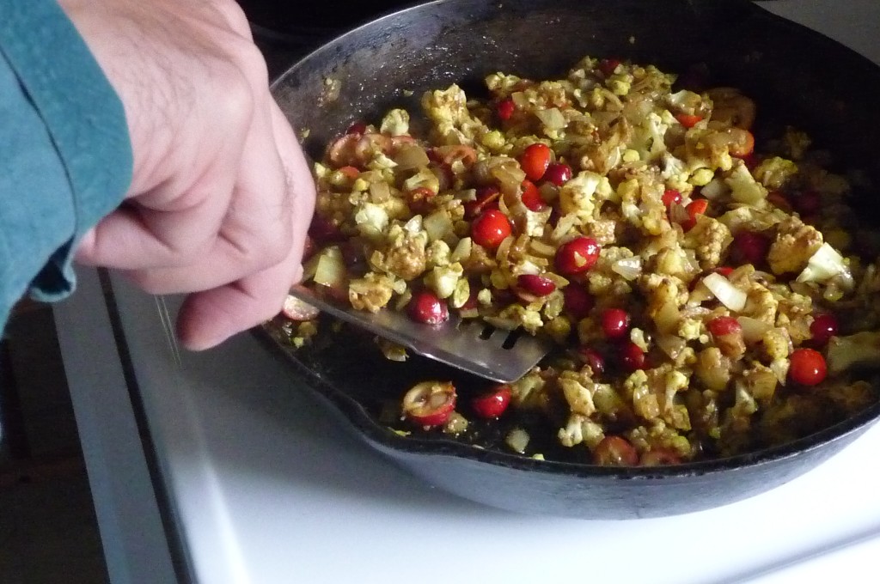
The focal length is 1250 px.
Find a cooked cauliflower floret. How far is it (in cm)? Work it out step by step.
Pixel: (793, 246)
Edge pixels: (773, 271), (809, 225)
Size in the image = √((809 - 773)² + (271 - 225)²) = 58 px
Actual size ≈ 2.6 cm
Distance = focal length · actual size / size in the image = 1250 · 2.6 / 58 = 56.0 cm
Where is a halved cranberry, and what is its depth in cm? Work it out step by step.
Pixel: (430, 403)
Edge pixels: (403, 413), (455, 392)
Size in the image = √((455 - 403)² + (413 - 392)²) = 56 px
Actual size ≈ 2.2 cm
Distance = focal length · actual size / size in the image = 1250 · 2.2 / 56 = 49.1 cm
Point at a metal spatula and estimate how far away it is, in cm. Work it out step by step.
Pixel: (447, 338)
Edge pixels: (290, 293), (537, 363)
Size in the image = √((537 - 290)² + (363 - 293)²) = 257 px
Actual size ≈ 10.7 cm
Distance = focal length · actual size / size in the image = 1250 · 10.7 / 257 = 52.0 cm
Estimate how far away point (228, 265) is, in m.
0.424
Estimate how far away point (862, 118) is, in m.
0.573
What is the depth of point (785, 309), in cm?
53.4
